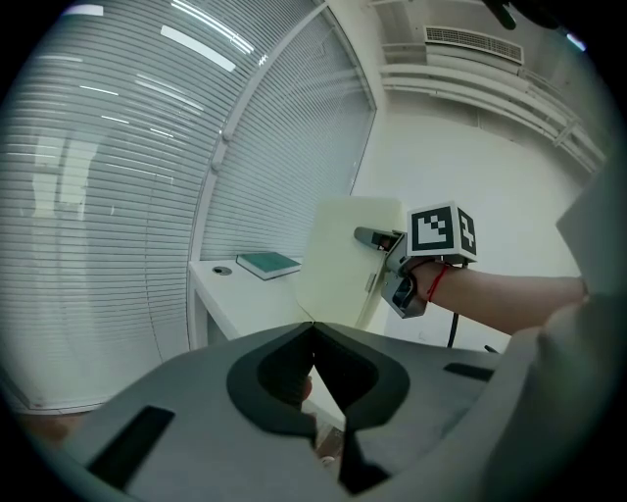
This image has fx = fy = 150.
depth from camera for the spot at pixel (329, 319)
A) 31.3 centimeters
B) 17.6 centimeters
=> A) 31.3 centimeters
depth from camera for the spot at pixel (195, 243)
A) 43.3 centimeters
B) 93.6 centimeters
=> A) 43.3 centimeters
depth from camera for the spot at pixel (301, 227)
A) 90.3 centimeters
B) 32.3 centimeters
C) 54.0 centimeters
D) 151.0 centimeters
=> A) 90.3 centimeters
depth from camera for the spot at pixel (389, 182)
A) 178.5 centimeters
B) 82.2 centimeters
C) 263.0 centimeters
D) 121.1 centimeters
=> D) 121.1 centimeters
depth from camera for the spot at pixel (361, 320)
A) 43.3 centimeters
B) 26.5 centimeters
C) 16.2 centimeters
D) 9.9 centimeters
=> B) 26.5 centimeters
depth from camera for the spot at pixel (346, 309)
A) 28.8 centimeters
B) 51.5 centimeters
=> A) 28.8 centimeters
